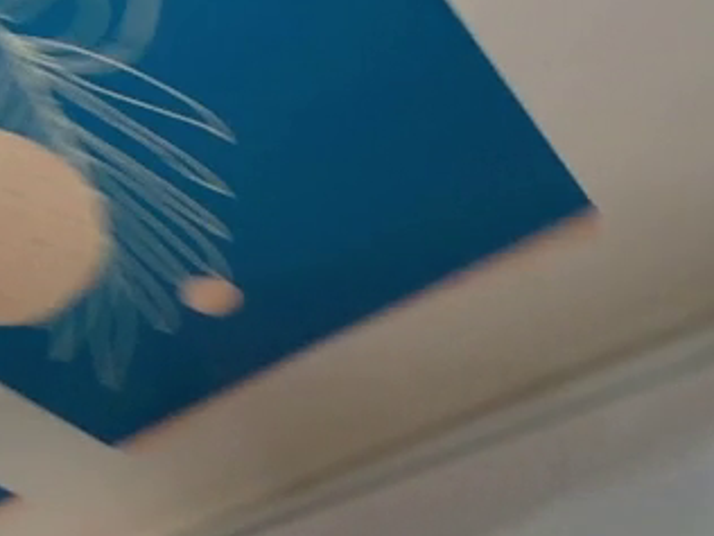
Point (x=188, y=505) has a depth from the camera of 77.5 cm.
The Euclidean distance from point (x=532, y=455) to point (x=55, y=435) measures 36.8 cm.
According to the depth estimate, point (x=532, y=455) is 62.8 cm from the camera.
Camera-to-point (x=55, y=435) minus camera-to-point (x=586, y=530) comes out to 11.4 cm.
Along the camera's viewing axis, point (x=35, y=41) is 43.9 cm out.
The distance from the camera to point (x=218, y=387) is 65.2 cm.
